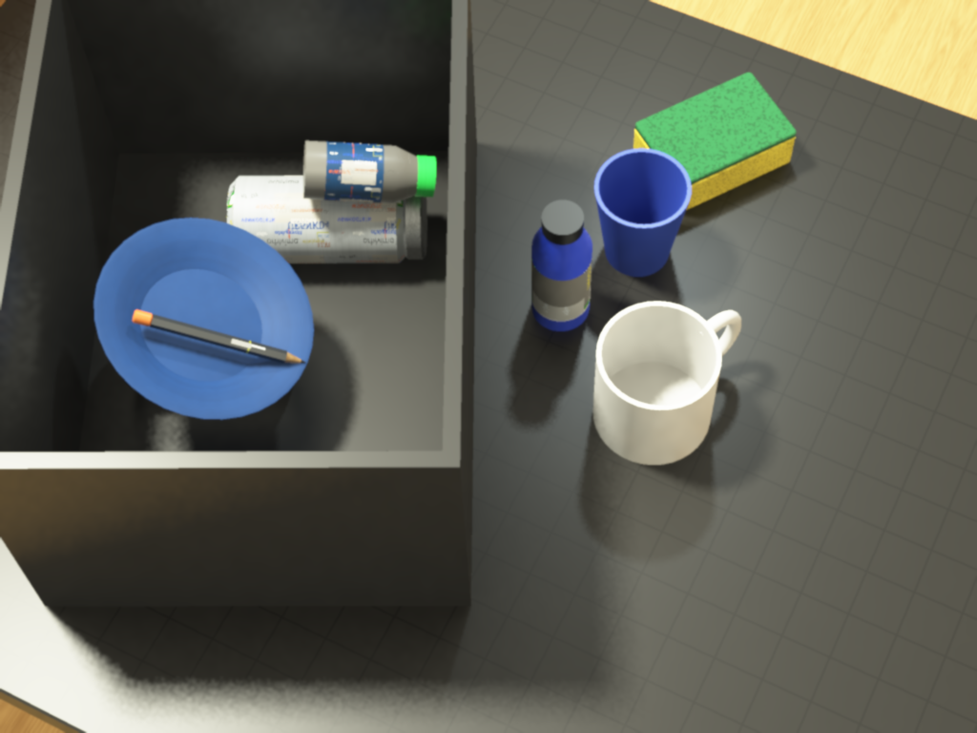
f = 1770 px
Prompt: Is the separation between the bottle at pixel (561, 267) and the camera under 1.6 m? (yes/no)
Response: yes

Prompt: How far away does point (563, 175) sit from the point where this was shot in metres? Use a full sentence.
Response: From the lens, point (563, 175) is about 1.42 m away.

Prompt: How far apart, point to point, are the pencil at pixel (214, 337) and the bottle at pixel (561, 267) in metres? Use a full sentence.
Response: The vector from the pencil at pixel (214, 337) to the bottle at pixel (561, 267) has a length of 0.25 m.

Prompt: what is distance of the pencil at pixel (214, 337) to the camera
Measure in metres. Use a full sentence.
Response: From the viewpoint of this photo, the pencil at pixel (214, 337) is 1.23 m away.

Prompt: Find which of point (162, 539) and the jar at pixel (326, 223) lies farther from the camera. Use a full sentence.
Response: Seen from the camera, of point (162, 539) and the jar at pixel (326, 223) the further one is the jar at pixel (326, 223).

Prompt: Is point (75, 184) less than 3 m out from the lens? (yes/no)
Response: yes

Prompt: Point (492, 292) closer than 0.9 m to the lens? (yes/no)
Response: no

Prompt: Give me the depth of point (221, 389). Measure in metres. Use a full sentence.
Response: Looking through the camera, point (221, 389) is about 1.23 m away.

